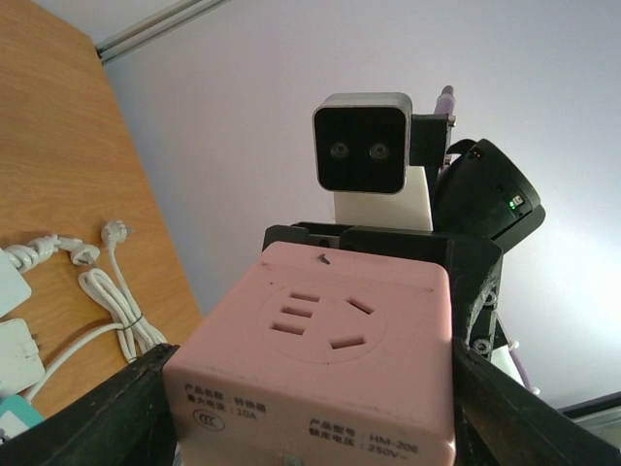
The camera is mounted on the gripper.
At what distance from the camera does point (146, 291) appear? 594 mm
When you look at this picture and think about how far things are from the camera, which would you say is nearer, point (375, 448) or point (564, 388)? point (375, 448)
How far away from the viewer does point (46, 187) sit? 478 mm
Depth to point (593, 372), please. 715 mm
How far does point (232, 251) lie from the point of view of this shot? 770 mm
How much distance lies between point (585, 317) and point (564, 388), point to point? 145 mm
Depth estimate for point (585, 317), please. 709 mm
